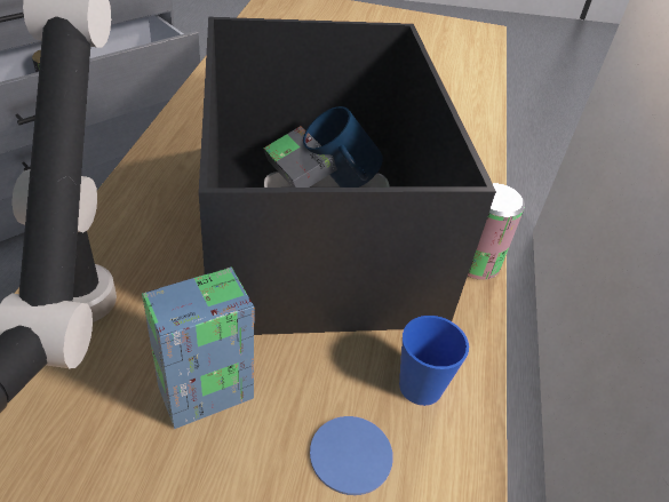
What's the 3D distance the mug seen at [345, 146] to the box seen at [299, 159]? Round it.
3 inches
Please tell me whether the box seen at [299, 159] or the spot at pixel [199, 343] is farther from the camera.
the box seen at [299, 159]
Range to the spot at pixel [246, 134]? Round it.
40 inches
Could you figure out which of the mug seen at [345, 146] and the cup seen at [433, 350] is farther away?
the mug
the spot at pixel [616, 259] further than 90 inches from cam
no
